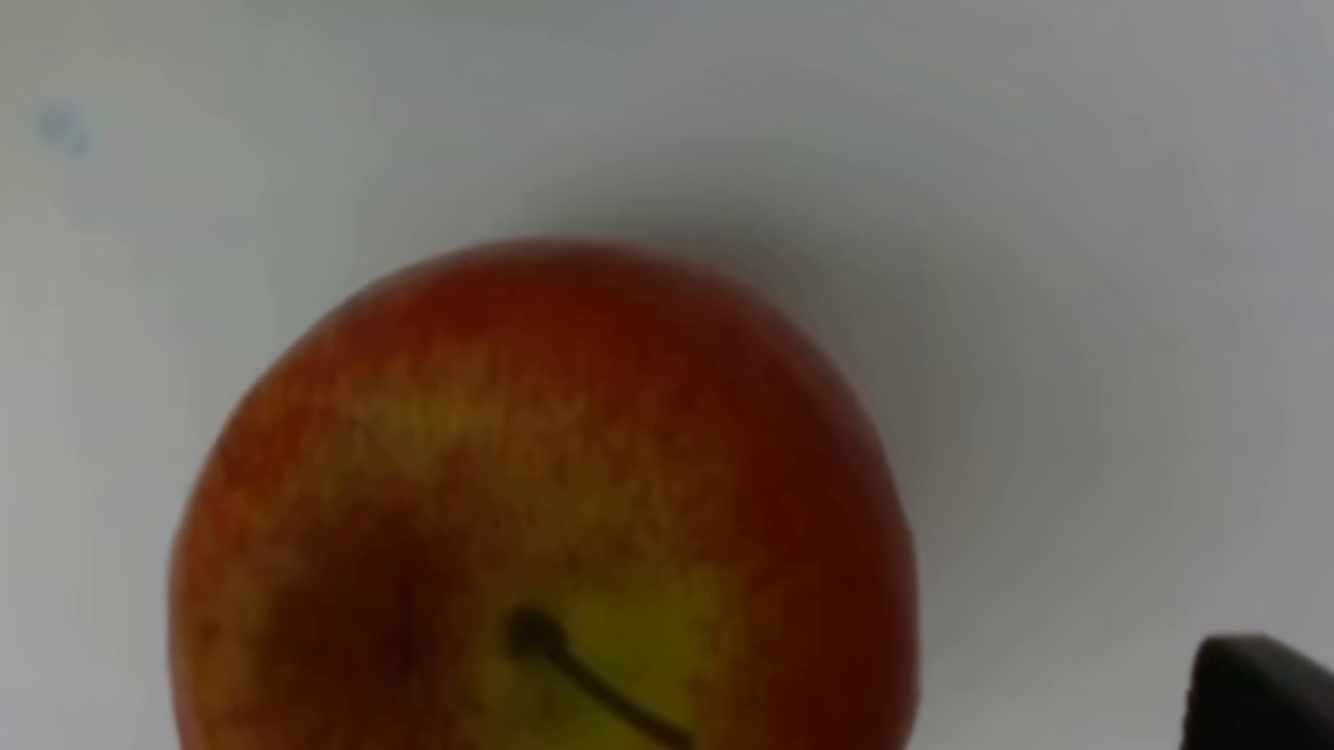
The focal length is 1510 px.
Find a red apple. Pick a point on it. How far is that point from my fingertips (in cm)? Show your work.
Where the fingertips would meet: pixel (600, 726), depth ≈ 12.0 cm
Red apple: pixel (540, 593), depth ≈ 14.1 cm
Forward = object depth - fingertip depth = 14.1 - 12.0 = 2.1 cm
Right of the fingertips ≈ -0.5 cm
Down from the fingertips ≈ -0.7 cm
Straight-line distance = √(forward² + right² + down²) = √(2.1² + (-0.5)² + (-0.7)²) = 2.3 cm
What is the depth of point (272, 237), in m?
0.21
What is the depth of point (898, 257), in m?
0.20
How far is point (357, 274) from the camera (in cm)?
20.8
